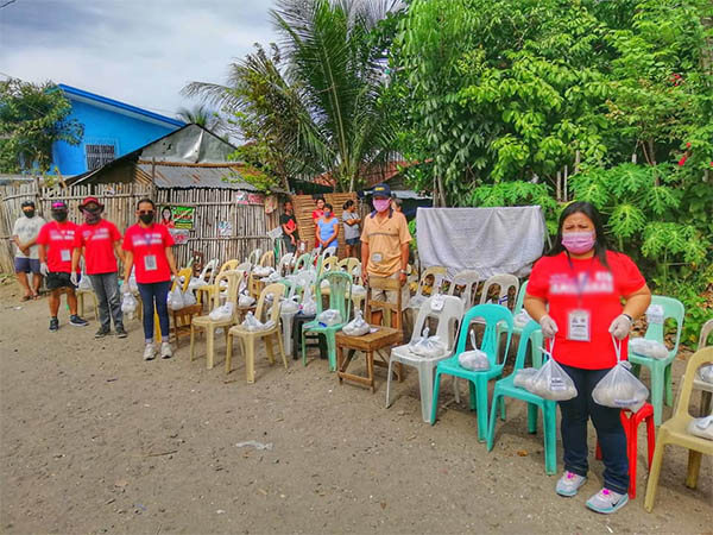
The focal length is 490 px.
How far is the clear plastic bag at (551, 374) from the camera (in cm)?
268.0
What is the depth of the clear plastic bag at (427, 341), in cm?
410.5
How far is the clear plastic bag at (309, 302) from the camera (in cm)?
594.9
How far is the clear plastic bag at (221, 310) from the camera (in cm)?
569.9
